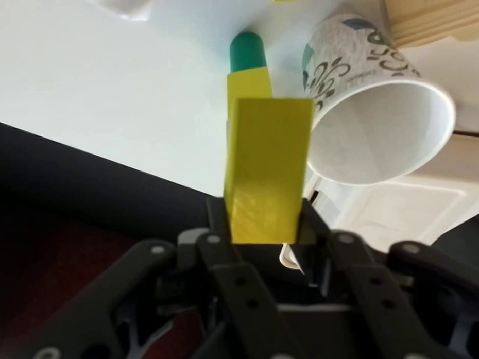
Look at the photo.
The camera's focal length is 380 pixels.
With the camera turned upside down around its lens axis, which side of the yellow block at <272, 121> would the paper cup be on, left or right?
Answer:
left
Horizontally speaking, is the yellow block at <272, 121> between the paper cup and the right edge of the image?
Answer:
no
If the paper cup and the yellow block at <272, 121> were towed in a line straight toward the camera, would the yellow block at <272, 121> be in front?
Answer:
yes
